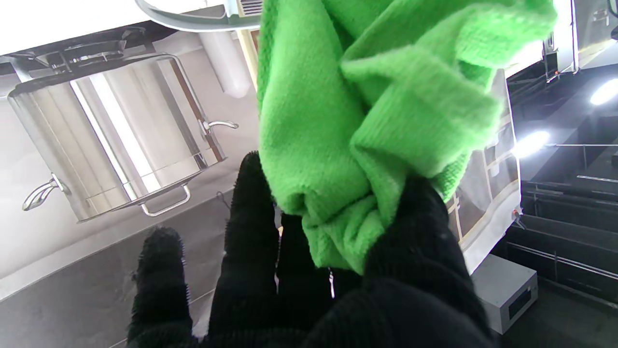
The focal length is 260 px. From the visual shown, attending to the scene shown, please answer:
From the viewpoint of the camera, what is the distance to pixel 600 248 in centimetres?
214.3

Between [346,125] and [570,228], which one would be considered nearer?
[346,125]

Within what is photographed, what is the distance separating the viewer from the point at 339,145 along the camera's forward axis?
0.076 meters

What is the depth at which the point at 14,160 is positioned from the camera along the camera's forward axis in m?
0.415

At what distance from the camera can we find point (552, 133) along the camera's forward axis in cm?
397.0

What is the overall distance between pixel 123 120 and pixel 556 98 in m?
5.998

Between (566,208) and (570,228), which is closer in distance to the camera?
(570,228)

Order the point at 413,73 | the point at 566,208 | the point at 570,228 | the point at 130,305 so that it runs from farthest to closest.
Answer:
the point at 566,208 → the point at 570,228 → the point at 130,305 → the point at 413,73

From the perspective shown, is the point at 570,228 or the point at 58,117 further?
the point at 570,228

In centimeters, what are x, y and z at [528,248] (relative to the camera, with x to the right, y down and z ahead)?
(226.6, 70.5, 260.2)

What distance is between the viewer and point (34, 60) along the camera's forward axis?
419 millimetres

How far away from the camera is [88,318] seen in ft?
1.502

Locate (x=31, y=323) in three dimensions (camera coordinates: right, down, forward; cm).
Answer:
(-43.8, 23.6, 41.6)

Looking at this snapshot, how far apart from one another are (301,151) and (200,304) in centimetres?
57.3

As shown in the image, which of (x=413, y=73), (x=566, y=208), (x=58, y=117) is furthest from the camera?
(x=566, y=208)

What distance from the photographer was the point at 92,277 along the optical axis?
0.463m

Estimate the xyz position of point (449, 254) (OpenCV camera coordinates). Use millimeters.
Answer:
(37, 19, 66)

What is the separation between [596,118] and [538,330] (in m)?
3.443

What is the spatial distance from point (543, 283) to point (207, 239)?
3.135 m

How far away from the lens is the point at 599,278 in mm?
2141

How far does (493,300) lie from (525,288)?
0.301 metres

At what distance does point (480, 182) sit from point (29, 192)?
1.347m

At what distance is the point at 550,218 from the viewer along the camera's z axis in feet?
9.499
